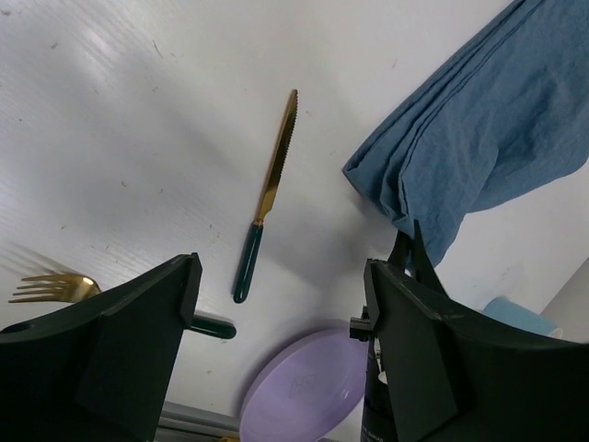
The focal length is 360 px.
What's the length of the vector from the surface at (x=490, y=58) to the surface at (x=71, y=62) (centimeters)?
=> The surface at (x=490, y=58) and the surface at (x=71, y=62) are 36.7cm apart.
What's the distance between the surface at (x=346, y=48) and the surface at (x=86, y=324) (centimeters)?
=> In the real scene, the surface at (x=346, y=48) and the surface at (x=86, y=324) are separated by 28.5cm, point to point.
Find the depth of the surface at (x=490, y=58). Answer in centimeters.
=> The surface at (x=490, y=58) lies at roughly 36.0cm from the camera.
